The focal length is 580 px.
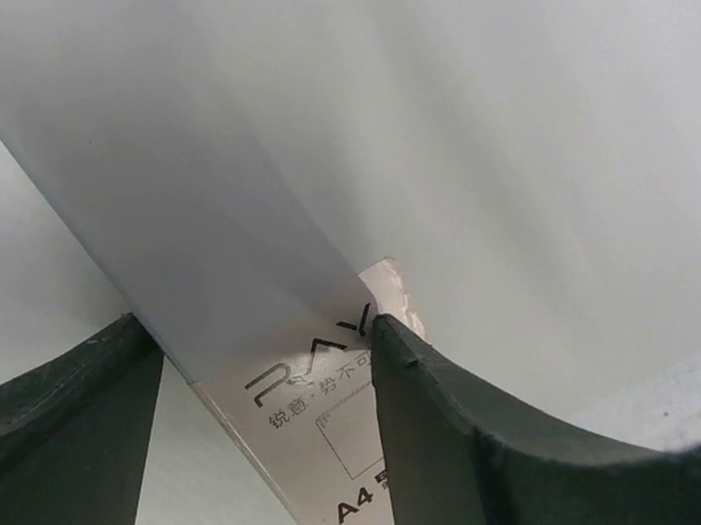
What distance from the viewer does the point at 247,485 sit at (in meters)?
0.178

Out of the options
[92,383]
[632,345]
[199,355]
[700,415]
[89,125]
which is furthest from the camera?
[700,415]

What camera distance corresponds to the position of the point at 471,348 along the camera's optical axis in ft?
0.574

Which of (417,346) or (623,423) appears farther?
(623,423)

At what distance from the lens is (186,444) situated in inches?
6.48

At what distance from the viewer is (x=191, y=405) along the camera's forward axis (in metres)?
0.159

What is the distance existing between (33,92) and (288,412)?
0.324ft

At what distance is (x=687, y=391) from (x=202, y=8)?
19.8 centimetres

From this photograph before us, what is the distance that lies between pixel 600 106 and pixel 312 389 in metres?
0.102

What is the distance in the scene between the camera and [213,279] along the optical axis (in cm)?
13.5

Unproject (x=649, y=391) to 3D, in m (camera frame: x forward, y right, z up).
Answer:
(0.205, 0.099, -0.043)

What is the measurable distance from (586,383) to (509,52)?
11.2 centimetres

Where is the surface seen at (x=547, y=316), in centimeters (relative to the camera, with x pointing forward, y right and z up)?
(17.8, 5.7, -1.6)

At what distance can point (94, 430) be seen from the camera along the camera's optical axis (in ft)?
0.279

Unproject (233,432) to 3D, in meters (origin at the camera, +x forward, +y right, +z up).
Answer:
(0.149, -0.031, -0.045)

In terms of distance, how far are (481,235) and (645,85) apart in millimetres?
54

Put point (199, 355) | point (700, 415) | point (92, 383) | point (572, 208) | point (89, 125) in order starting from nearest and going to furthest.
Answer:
point (92, 383)
point (89, 125)
point (199, 355)
point (572, 208)
point (700, 415)

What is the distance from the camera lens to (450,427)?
80 mm

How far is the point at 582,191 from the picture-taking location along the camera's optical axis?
0.527 feet

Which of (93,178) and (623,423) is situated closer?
(93,178)

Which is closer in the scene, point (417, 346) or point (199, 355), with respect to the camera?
point (417, 346)

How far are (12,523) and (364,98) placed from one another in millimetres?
107

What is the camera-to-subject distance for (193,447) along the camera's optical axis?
16.5cm
